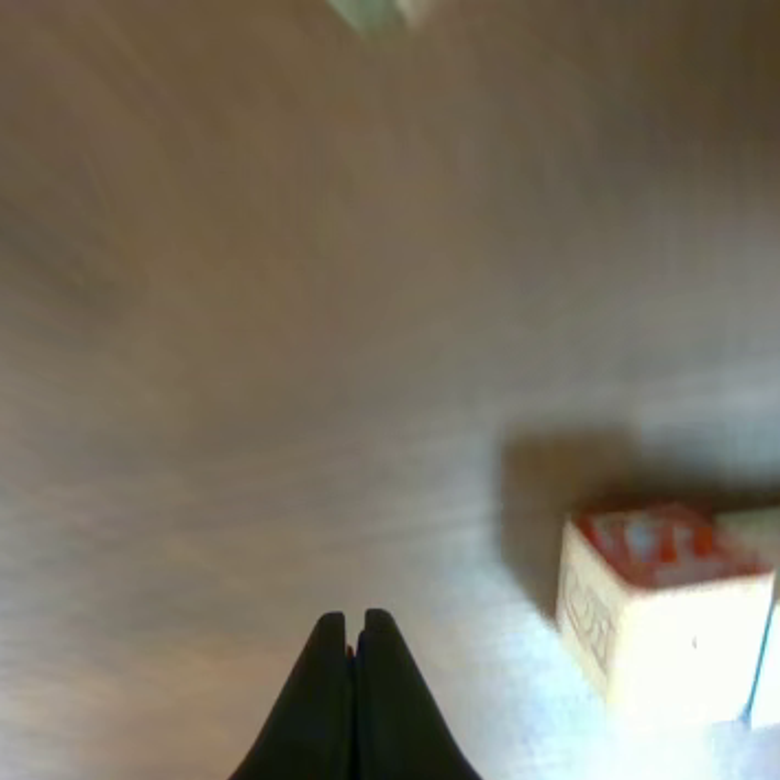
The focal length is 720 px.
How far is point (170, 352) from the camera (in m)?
0.128
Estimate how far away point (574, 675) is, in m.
0.173
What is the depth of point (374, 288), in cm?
13.1
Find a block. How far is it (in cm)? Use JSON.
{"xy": [664, 592], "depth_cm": 13.1}
